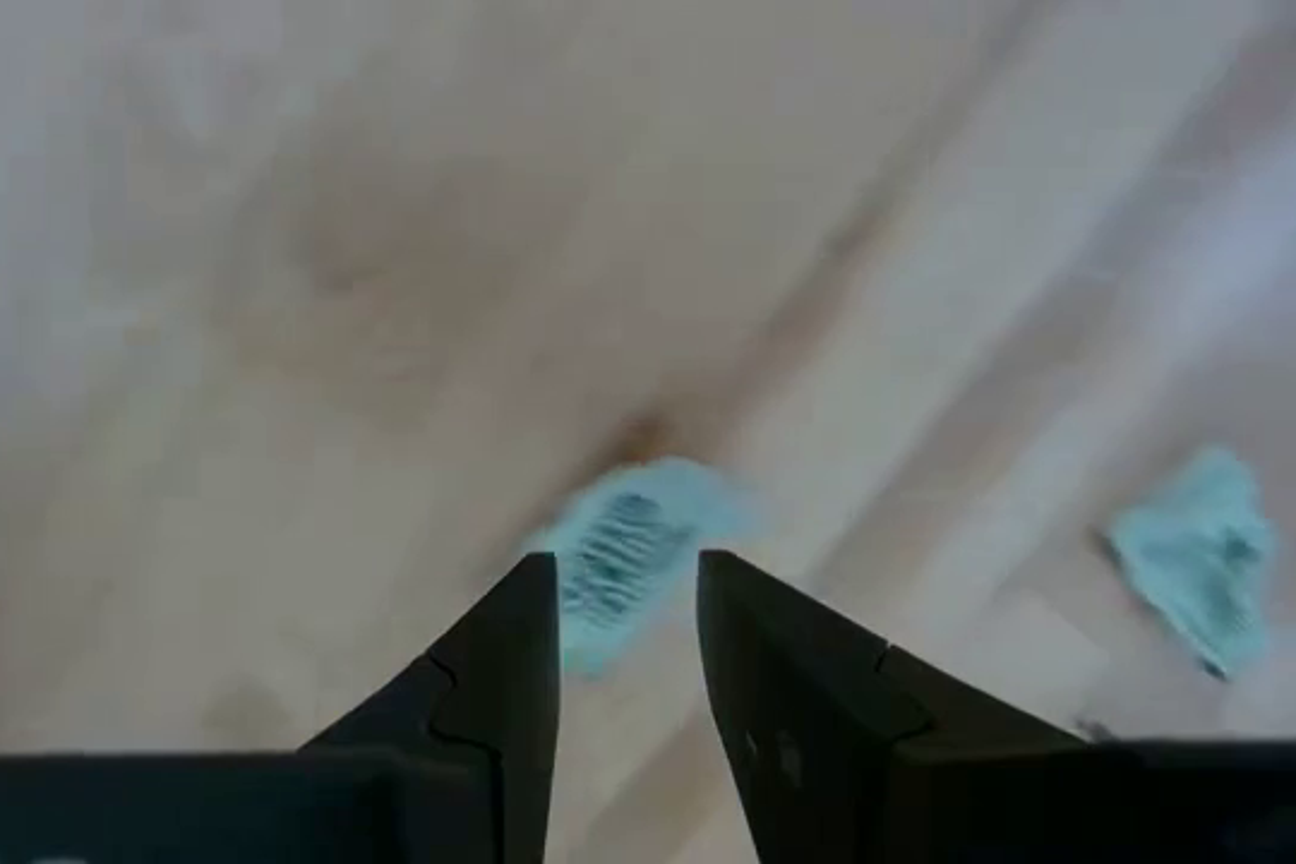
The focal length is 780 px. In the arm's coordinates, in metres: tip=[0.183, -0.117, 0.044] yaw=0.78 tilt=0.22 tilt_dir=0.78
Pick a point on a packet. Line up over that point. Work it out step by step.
Packet: pixel (622, 550)
Where the gripper would land: (549, 455)
Gap right in the image ≈ 0.014 m
Gap up in the image ≈ -0.020 m
Image right, in the arm's axes = (cos(yaw), sin(yaw)) = (cos(0.78), sin(0.78)) = (0.711, 0.703)
Image up, in the arm's axes = (-sin(yaw), cos(yaw)) = (-0.703, 0.711)
Move = gap right × image right + gap up × image up = 0.014 × (0.711, 0.703) + (-0.020) × (-0.703, 0.711) = (0.024, -0.004) m
Goal = tip + move = (0.183, -0.117) + (0.024, -0.004) = (0.207, -0.121) m
Length of the move = √(0.024² + (-0.004)²) = 0.024 m
Lined up before moving (within 0.02 m)? 0.024 ≥ 0.02, so no
